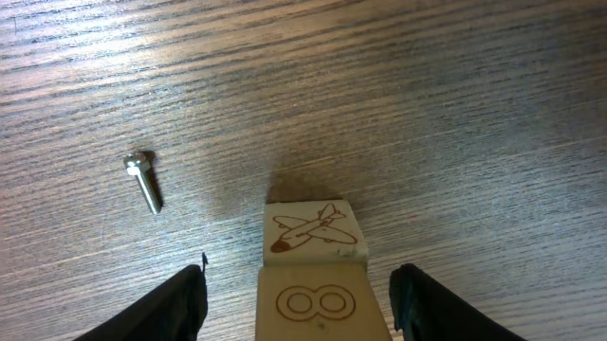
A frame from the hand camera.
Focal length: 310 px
Looking at the gripper, is the small metal pin off to its left or its right?
left

How far does the block at 317,303 sit to either side of the jaws in millimeters? Leave out the unit. Count right as positive.
4

To aim straight at the small metal pin, how far up or down in the end effector's frame should the gripper travel in millimeters? Leave out the unit. Positive means down.
-31

The block at 317,303 is how far from the camera in millimeters? Leave out the unit.
74

The small metal pin: how far in front of the fingers, along the direction the hand points in millimeters? Leave out the unit.
17

